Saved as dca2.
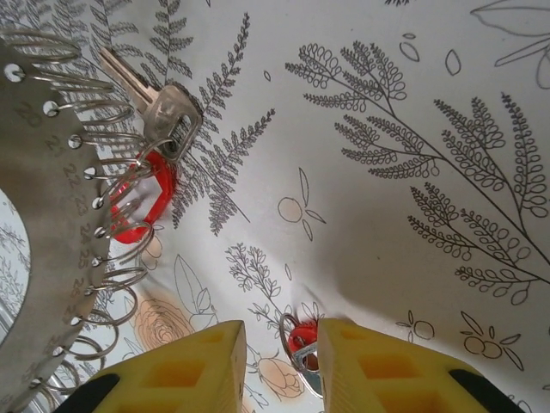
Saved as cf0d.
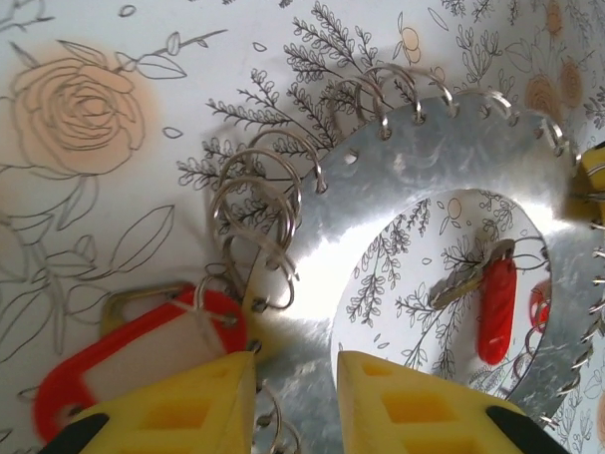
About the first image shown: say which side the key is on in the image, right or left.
Left

